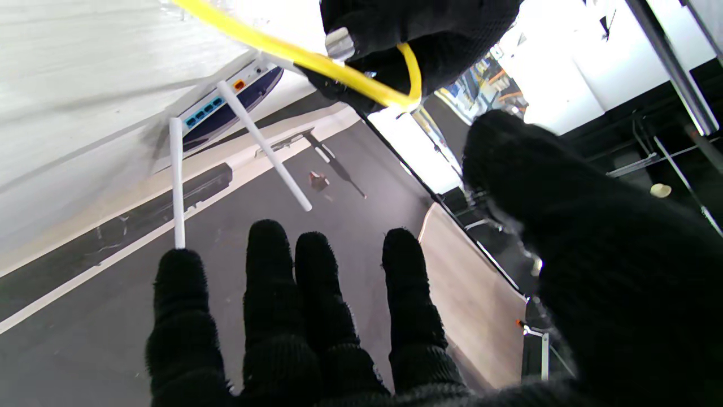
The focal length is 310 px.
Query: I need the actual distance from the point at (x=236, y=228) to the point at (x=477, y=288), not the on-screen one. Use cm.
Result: 86.3
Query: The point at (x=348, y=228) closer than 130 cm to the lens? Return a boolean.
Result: true
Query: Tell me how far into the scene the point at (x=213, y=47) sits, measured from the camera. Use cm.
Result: 33.7
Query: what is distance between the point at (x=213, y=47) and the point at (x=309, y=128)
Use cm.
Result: 57.7
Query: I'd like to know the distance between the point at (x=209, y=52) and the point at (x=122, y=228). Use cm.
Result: 32.9
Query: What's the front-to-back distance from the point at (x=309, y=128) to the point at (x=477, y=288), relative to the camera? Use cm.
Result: 18.8
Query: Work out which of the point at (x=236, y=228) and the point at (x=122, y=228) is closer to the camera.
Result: point at (x=122, y=228)
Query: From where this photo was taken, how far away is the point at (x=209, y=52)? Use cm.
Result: 34.0
